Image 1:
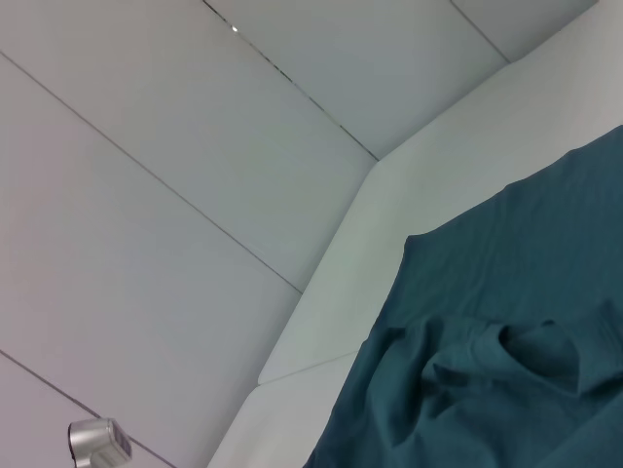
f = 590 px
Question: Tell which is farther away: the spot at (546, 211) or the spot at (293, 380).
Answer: The spot at (293, 380)

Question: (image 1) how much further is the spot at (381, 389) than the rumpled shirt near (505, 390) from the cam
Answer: 0.150 meters

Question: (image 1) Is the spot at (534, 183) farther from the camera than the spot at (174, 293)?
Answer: No

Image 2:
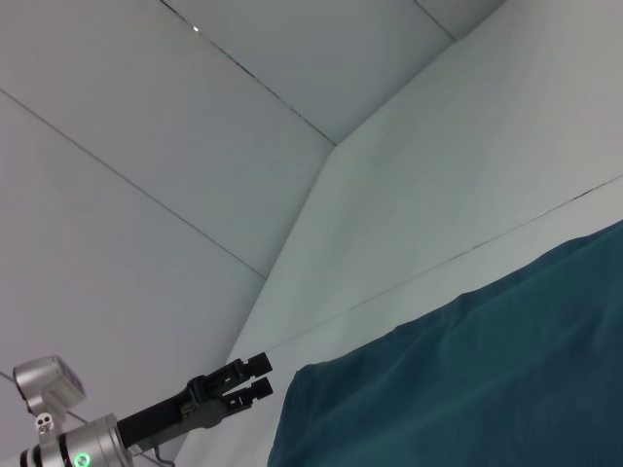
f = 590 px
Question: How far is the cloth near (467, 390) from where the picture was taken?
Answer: 0.435 meters

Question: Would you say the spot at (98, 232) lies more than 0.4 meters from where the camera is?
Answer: Yes

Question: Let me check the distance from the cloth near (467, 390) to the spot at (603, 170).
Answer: 0.204 meters

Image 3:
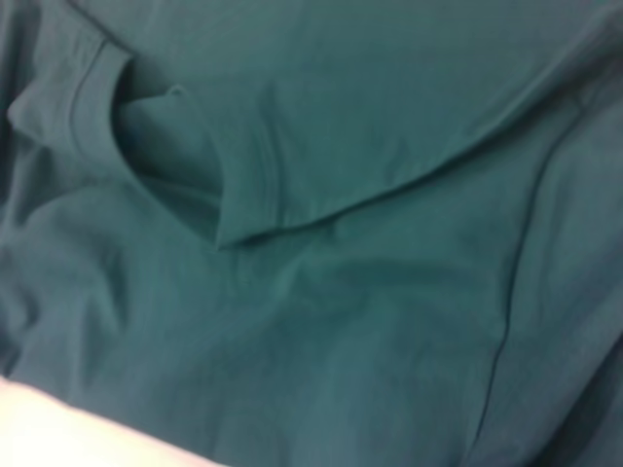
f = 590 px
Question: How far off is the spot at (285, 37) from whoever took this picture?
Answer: 0.299 meters

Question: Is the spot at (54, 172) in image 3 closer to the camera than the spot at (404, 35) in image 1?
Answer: Yes

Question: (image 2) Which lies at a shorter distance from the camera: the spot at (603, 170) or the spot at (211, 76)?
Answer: The spot at (603, 170)

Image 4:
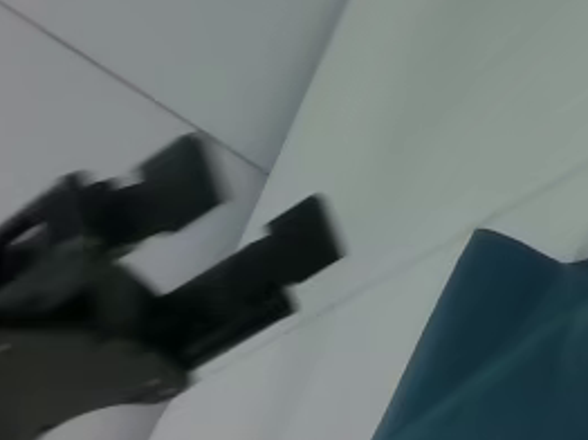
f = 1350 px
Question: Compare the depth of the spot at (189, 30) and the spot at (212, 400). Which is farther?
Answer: The spot at (189, 30)

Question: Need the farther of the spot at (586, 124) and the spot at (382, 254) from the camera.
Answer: The spot at (382, 254)

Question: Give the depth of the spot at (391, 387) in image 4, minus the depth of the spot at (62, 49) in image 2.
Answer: -0.407 meters

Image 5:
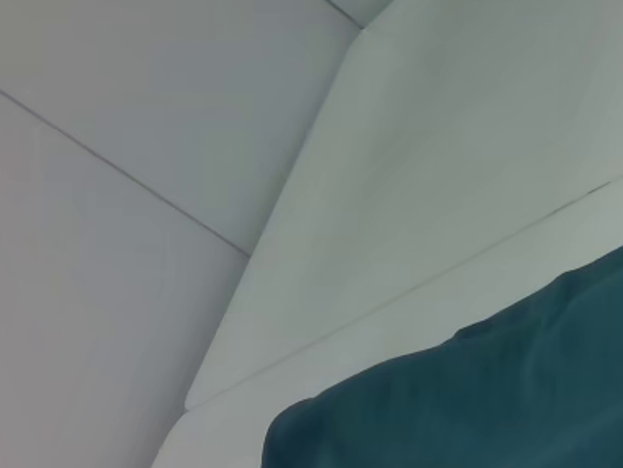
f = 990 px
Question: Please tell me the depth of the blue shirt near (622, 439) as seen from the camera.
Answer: 0.403 meters

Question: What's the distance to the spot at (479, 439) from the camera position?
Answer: 0.497 meters

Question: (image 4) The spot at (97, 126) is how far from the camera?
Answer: 1.101 meters

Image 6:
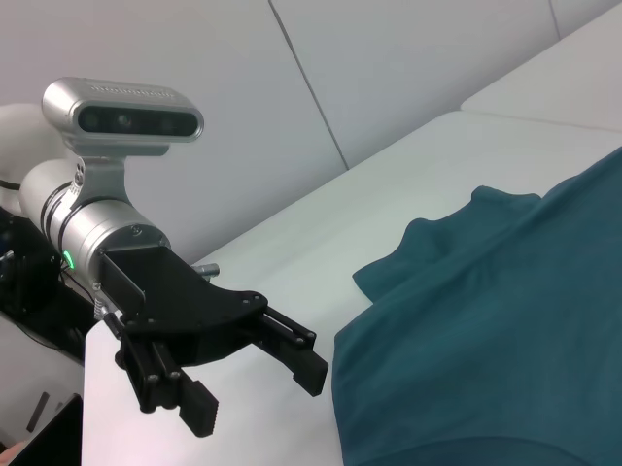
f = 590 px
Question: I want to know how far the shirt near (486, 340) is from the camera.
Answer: 0.408 meters

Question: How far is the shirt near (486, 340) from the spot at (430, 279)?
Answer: 0.092 meters

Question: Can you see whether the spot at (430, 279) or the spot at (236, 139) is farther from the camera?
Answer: The spot at (236, 139)

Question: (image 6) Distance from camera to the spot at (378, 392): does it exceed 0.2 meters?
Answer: Yes

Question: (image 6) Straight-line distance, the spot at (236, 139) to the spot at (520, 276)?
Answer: 0.480 meters

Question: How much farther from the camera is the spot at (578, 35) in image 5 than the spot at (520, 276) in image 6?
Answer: 0.248 meters

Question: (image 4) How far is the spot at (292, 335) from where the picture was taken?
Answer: 0.858 meters

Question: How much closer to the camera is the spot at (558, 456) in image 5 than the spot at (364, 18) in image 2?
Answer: 0.655 meters

